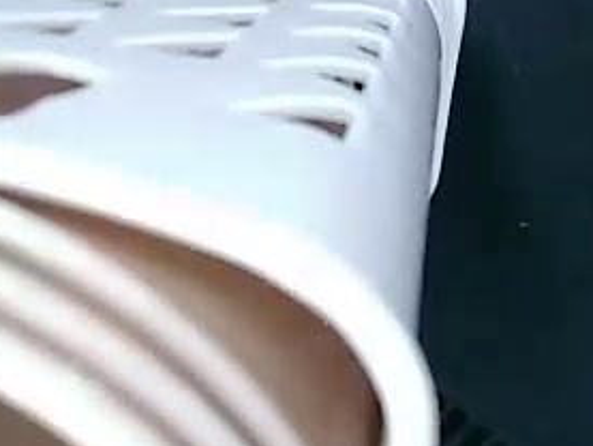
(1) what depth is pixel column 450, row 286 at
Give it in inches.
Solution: approx. 9.3 inches
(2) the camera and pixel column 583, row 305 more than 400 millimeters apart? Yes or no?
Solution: no
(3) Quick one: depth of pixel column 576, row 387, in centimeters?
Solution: approx. 23.4 centimeters
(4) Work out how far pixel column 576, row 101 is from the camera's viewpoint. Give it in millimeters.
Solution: approx. 232 millimeters
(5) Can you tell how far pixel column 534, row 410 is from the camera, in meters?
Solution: approx. 0.235 meters
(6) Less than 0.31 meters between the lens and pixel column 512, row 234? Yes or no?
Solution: yes
